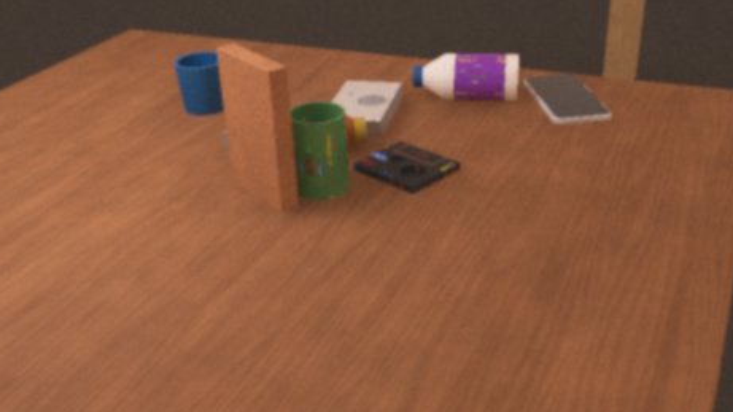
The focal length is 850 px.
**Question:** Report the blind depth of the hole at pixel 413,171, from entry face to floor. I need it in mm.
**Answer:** 8

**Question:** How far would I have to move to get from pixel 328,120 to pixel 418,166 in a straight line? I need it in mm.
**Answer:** 115

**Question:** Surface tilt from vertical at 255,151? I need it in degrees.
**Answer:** 0

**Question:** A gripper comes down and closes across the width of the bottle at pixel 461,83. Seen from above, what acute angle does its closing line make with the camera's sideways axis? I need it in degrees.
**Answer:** 79

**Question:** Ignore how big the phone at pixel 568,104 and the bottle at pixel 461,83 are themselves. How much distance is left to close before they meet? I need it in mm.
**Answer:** 17

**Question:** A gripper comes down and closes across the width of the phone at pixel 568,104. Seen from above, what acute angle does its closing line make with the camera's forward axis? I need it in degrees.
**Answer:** 84

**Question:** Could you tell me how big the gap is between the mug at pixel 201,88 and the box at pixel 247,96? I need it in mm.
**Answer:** 193

